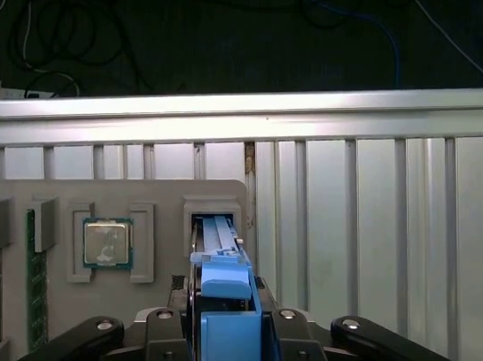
The square processor chip seen at (107, 244) — how wide is it in reality in cm? Just the number.

3.6

Please compute the straight-line distance between the grey moulded tray seen at (156, 193) and the memory stick seen at (34, 290). (Unit: cm) Just the number.

11.0

Which is the closer of the two, the grey moulded tray seen at (156, 193) or the disk seen at (228, 294)?

disk

For this image, determine the depth of the memory stick seen at (34, 290). (Unit: cm) Just the number.

24.7

